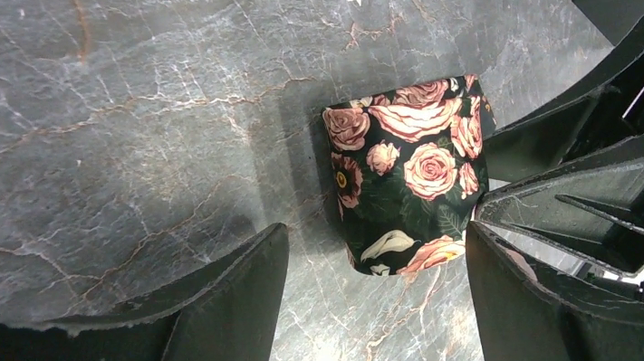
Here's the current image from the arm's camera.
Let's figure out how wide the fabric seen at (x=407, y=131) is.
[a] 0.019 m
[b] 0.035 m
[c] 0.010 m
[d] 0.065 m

d

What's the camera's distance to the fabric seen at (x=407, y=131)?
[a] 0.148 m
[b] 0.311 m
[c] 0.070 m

a

